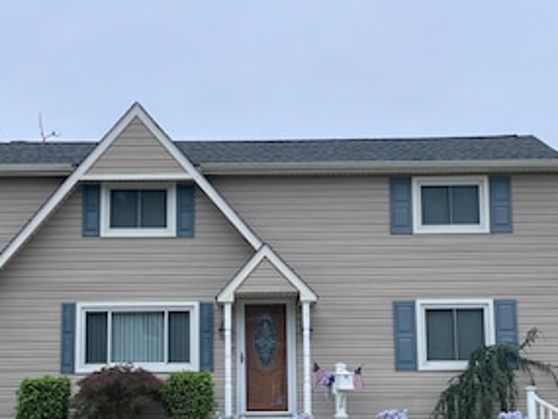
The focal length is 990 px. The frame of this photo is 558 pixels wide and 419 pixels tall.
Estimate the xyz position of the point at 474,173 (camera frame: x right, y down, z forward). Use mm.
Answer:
(3723, -684, 18889)

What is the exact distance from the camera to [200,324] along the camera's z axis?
18.0 metres

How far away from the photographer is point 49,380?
1705 cm

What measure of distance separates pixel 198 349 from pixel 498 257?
19.3 feet

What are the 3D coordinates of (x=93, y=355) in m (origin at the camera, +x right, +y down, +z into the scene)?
(-3.42, 2.68, 17.97)

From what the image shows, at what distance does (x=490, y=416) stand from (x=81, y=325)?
7.53 m

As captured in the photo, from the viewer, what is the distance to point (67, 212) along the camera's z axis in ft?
60.4

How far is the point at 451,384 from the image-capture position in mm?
17835

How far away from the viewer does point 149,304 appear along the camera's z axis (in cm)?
1811

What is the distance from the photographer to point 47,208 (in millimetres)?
17891

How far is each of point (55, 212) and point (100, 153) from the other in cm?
139

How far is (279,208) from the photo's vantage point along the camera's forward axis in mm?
18872

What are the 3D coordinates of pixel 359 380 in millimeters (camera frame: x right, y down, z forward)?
(1459, 3126, 17920)

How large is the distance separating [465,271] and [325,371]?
3.23 meters

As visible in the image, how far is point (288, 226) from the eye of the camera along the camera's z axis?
18.8 m

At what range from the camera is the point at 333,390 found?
17.5 m

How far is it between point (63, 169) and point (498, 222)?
8321mm

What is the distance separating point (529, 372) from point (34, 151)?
1064cm
